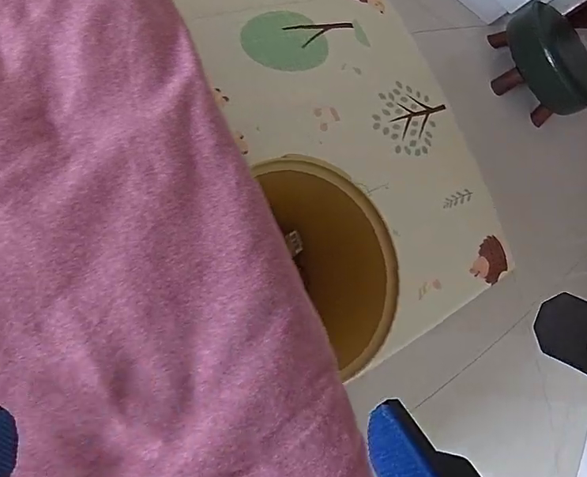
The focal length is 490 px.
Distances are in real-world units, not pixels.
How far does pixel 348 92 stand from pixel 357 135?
10.4cm

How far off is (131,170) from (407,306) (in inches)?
32.33

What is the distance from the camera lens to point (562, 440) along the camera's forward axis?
1.230 meters

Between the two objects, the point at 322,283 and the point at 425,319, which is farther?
the point at 425,319

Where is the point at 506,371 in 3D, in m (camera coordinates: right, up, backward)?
(0.561, -0.321, -1.133)

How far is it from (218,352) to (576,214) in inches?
61.37

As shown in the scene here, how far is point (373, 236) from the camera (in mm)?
662

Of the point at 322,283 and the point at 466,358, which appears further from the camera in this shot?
the point at 466,358

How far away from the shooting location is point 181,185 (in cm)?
27.2

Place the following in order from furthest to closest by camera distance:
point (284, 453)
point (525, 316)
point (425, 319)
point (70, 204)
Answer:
point (525, 316)
point (425, 319)
point (284, 453)
point (70, 204)

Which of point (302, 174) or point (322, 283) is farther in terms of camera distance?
point (322, 283)

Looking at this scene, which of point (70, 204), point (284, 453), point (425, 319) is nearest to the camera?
point (70, 204)

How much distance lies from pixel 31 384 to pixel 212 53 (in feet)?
2.704

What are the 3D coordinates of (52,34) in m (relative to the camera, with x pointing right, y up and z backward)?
(-0.143, 0.132, -0.258)

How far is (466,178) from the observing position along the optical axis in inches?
45.36

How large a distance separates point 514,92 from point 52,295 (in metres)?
1.525

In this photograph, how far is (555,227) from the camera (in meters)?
1.355

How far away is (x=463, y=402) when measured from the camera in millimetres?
1044

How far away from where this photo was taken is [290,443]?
26.3 centimetres

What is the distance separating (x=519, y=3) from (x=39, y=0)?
1463 mm

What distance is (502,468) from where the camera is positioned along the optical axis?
1084mm

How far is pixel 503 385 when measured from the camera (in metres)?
1.120

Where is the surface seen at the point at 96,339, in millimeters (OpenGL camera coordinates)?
(-100, -52, -230)
